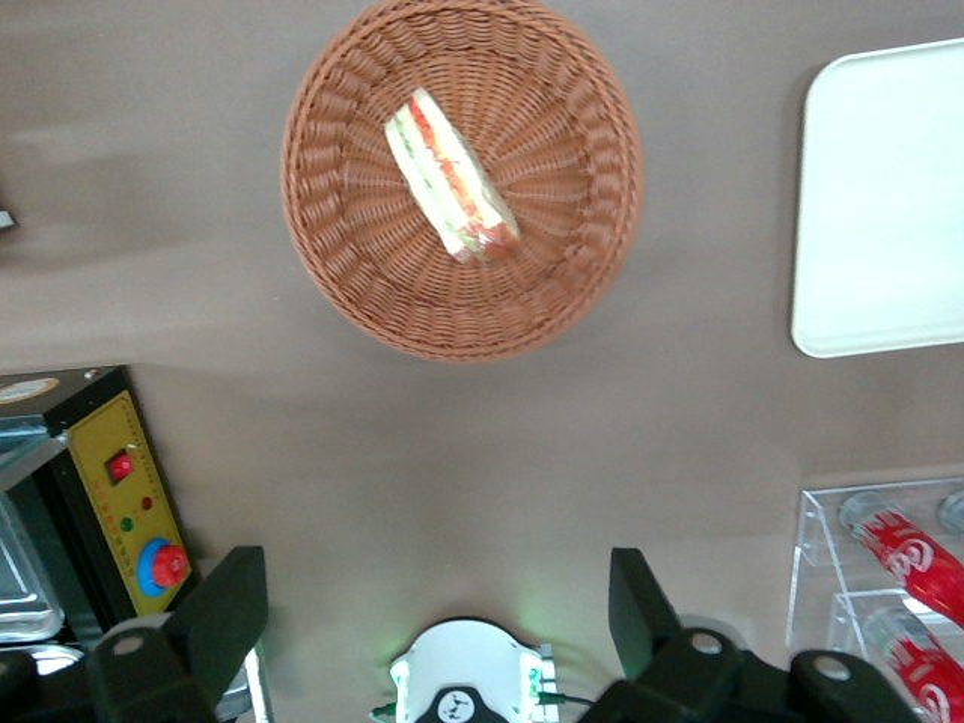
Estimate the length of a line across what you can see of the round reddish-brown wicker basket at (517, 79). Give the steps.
Actual size ≈ 29.2 cm
Opposite edges: (282, 180), (642, 180)
Size in the image = 642 - 282 = 360 px
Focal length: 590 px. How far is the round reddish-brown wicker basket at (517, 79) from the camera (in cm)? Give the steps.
Depth = focal length · actual size / size in the image = 590 · 29.2 / 360 = 47.9 cm
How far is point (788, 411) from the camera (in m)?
0.602
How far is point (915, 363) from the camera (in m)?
0.580
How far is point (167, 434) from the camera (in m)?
0.622
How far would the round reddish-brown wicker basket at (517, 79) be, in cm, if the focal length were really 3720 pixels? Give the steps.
Depth = focal length · actual size / size in the image = 3720 · 29.2 / 360 = 301.7 cm
